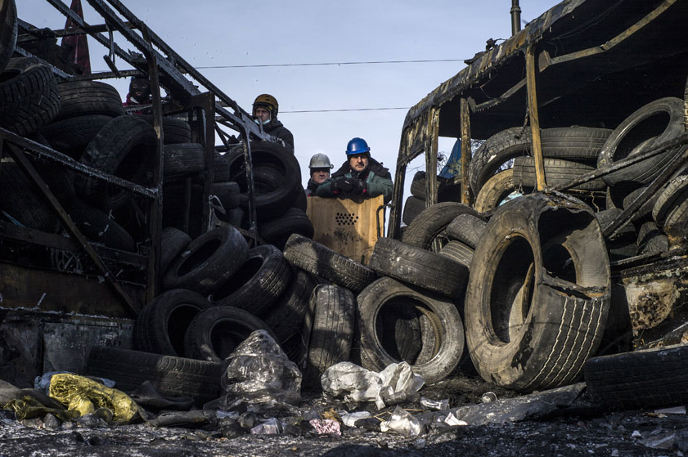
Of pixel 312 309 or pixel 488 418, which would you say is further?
pixel 312 309

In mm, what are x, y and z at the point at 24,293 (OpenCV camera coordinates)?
(-2116, 427, 4091)

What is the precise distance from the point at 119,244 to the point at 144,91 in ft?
13.2

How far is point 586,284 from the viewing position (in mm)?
4171

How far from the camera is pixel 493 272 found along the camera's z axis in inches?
193

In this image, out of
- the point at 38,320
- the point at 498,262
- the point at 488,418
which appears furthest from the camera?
the point at 498,262

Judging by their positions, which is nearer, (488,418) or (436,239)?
(488,418)

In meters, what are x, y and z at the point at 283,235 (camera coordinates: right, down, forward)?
(-0.82, 0.09, 8.45)

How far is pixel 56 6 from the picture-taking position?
6.08 m

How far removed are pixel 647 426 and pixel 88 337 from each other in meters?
3.74

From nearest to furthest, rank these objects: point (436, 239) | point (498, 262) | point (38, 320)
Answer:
1. point (38, 320)
2. point (498, 262)
3. point (436, 239)

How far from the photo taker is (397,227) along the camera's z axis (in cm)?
749

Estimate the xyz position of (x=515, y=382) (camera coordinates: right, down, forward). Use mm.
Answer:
(1098, 985, 4023)

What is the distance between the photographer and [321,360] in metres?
5.06

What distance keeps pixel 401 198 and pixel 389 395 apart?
3.90 meters

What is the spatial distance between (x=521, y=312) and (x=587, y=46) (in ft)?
7.95

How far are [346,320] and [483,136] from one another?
11.5 feet

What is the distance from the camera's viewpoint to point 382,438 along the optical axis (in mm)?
3231

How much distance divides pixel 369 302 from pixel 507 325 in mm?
1160

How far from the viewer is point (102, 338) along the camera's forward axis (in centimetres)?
481

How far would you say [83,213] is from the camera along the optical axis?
522cm

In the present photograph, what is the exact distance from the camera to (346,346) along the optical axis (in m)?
5.14

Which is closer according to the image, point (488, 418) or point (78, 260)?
point (488, 418)
